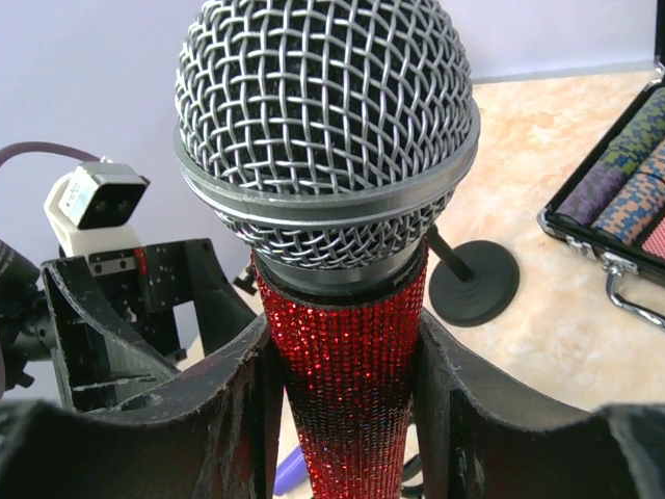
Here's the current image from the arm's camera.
The camera is separated from pixel (x=286, y=90) by 0.060 m.
Seen from the camera, pixel (x=198, y=266) lies at a depth of 0.365 m.
Relative to the camera, pixel (x=462, y=318) sits at a depth of 0.492 m.
The image puts pixel (x=464, y=447) at a depth of 0.074 m.
The direct distance between pixel (x=464, y=447) and pixel (x=286, y=90) works out to 0.063 m.
Between pixel (x=392, y=471) and pixel (x=316, y=241), the nearer to the camera turns out to be pixel (x=316, y=241).
Pixel (x=449, y=102) has a depth from the camera of 0.065 m.
distance from pixel (x=316, y=241) to pixel (x=392, y=471) is roughly 0.110 m
